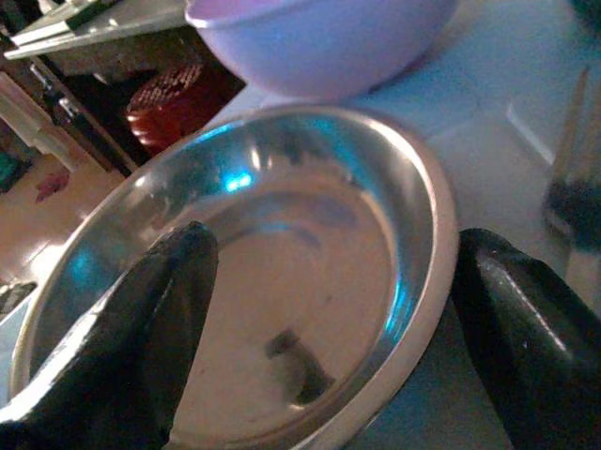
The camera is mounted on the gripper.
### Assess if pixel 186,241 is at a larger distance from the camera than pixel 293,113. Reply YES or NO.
NO

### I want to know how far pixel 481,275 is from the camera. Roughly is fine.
77 millimeters

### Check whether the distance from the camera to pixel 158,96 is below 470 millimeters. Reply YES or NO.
NO

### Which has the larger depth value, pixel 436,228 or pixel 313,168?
pixel 313,168

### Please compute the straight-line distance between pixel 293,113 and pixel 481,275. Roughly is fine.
107 millimeters

